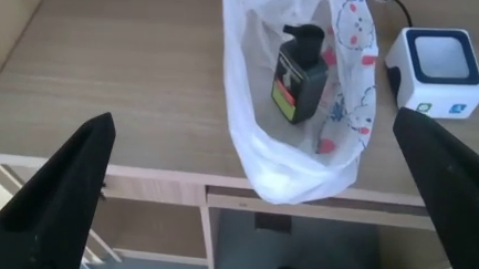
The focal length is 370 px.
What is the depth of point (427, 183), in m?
0.110
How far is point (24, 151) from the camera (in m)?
0.476
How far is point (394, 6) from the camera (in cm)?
64.0
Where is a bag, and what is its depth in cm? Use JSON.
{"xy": [264, 154], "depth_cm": 38.6}
